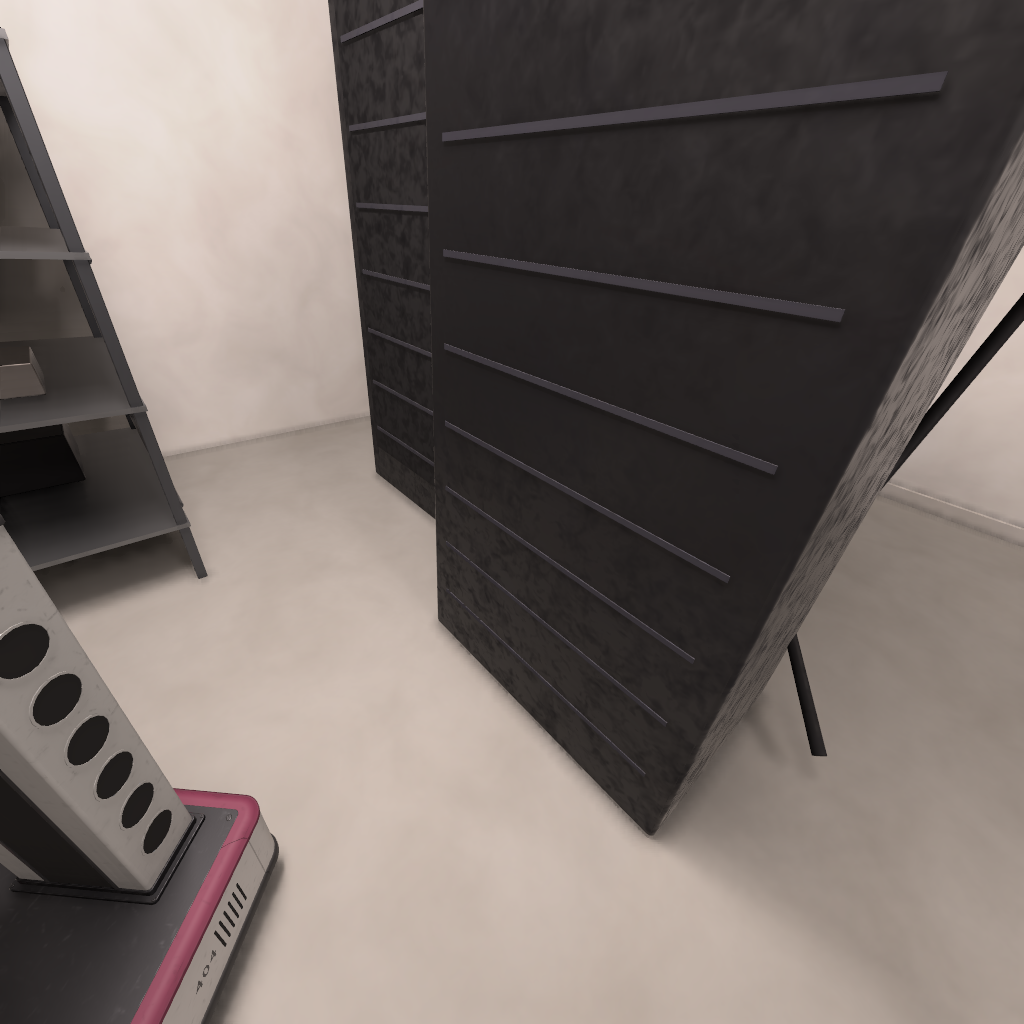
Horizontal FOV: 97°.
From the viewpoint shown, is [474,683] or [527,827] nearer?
[527,827]

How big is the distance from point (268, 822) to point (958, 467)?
3265mm

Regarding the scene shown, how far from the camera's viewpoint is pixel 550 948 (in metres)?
0.847

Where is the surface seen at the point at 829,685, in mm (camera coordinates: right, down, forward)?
(995, 544, 1409)

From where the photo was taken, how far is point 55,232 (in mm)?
1511

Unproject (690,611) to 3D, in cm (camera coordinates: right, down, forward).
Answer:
(28.9, 16.1, 72.9)

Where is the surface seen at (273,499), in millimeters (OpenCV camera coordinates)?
(-1102, -58, 2078)

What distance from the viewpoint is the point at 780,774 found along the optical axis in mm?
1159

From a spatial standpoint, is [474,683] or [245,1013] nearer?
[245,1013]

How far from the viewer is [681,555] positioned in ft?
2.315

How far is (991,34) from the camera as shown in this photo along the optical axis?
347 millimetres

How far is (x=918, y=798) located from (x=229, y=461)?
9.693 feet

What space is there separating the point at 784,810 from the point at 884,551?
5.078 ft

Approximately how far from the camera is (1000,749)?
49.74 inches

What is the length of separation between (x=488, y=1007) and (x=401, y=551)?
51.96 inches

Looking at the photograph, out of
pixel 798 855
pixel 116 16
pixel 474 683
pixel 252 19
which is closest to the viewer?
pixel 798 855

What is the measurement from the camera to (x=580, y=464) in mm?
807

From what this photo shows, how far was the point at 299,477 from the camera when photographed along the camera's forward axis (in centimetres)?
226.6

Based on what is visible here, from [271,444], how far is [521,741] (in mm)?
2192

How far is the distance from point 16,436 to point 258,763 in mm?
1444

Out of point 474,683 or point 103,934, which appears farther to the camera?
point 474,683

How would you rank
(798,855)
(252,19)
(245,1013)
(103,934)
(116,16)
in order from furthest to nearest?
(252,19)
(116,16)
(798,855)
(245,1013)
(103,934)

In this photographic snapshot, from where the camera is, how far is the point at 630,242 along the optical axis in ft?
2.004
